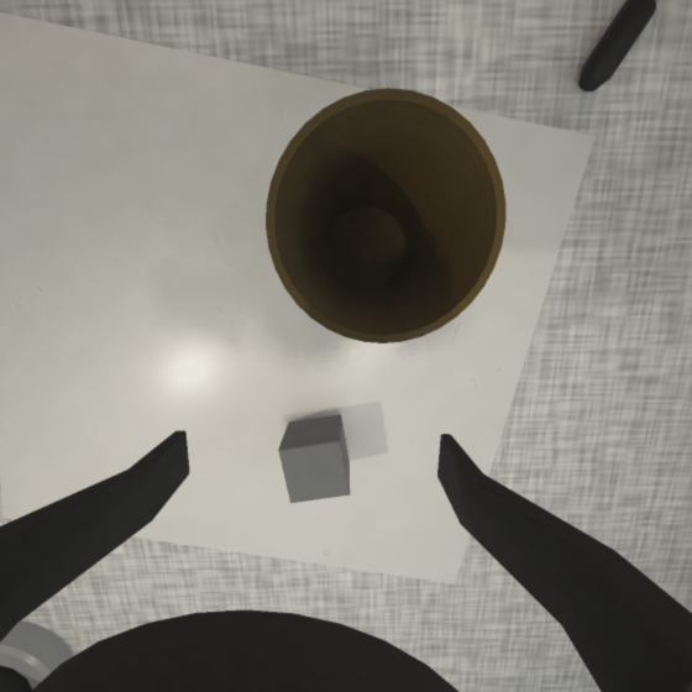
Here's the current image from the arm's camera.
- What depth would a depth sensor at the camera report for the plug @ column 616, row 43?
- 17.2 cm
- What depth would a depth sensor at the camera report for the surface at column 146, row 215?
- 20.6 cm
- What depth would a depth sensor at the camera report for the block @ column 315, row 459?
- 20.1 cm
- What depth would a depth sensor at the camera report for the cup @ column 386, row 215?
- 20.2 cm
